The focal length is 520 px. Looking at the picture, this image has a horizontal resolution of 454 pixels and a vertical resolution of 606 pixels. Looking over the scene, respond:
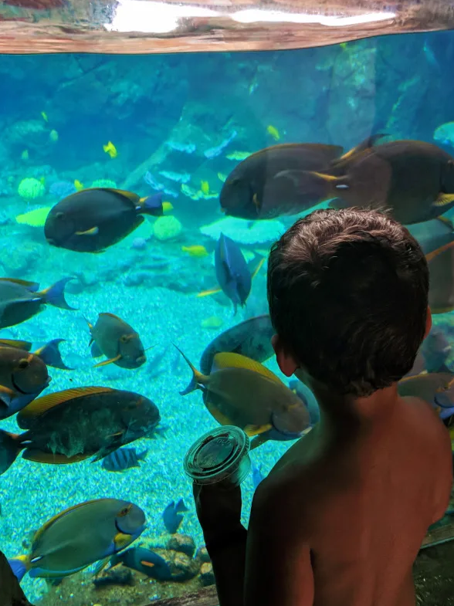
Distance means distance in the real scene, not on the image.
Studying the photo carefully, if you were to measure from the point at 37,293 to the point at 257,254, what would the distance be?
667 cm

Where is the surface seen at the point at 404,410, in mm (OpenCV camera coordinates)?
(376, 227, 1060)

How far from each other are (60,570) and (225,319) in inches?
262

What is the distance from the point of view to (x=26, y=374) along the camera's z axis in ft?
6.23

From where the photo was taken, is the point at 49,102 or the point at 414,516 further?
the point at 49,102

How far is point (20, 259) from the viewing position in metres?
10.7

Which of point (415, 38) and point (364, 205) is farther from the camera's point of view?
point (415, 38)

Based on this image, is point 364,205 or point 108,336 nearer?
point 364,205

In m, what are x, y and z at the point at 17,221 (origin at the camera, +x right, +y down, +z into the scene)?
(-4.71, -1.81, 12.02)

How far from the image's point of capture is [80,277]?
10465 mm

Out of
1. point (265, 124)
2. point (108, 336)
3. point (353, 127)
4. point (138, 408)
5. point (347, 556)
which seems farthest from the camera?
point (265, 124)

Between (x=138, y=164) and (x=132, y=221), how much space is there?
12416 mm

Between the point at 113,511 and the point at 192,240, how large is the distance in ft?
32.4

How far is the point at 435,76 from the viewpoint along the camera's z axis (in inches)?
528

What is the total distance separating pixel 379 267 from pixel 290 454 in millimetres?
421

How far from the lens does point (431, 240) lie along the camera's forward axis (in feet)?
10.6

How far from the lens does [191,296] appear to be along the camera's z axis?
10.0 meters

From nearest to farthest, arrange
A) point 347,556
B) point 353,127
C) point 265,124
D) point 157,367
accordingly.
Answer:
point 347,556, point 157,367, point 353,127, point 265,124

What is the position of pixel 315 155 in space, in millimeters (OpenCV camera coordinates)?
(446, -736, 2601)

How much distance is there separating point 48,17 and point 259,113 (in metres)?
11.3

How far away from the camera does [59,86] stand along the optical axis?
17.8 m

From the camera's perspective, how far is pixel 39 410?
1935 mm

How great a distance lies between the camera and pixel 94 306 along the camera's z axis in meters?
9.03
